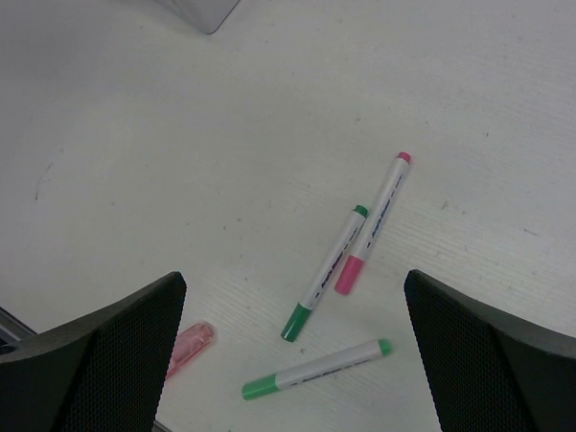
**Question:** What is the remaining forward travel for the fingers to reach the organiser located at [204, 6], in cm? Just the number.
**Answer:** 29.0

**Question:** How far left or right should I steer the arm to line up with the organiser located at [204, 6], in cm? Just the number. Use signs: + is right.
**Answer:** -8.4

